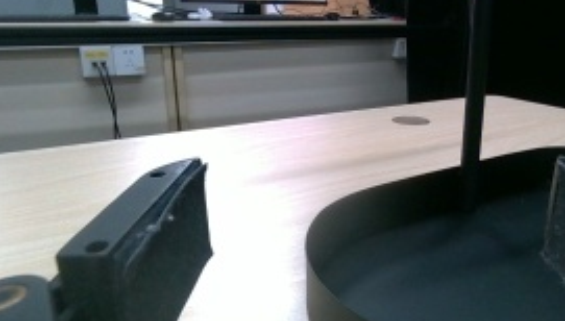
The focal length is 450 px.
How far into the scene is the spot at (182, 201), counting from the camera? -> 9.3 centimetres
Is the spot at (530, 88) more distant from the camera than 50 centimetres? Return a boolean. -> true
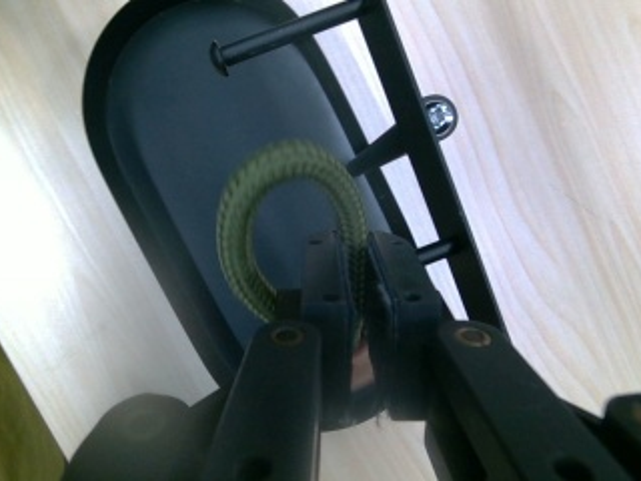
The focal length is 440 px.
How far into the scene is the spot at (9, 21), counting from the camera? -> 27.5 centimetres
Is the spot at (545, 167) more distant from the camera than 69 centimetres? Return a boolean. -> false
